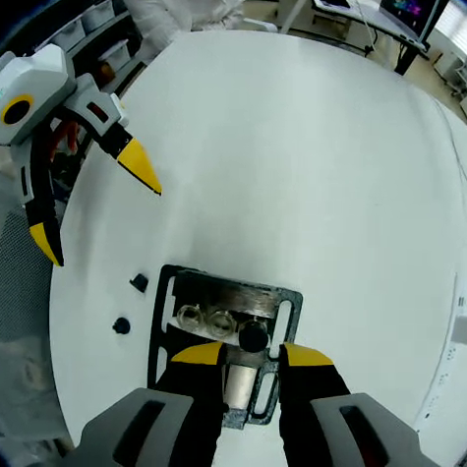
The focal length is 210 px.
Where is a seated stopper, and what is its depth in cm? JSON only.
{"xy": [253, 336], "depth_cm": 12.1}
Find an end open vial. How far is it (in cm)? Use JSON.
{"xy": [188, 318], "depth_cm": 13.9}
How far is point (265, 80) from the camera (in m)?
0.23
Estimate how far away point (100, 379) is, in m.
0.17
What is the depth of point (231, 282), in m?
0.15
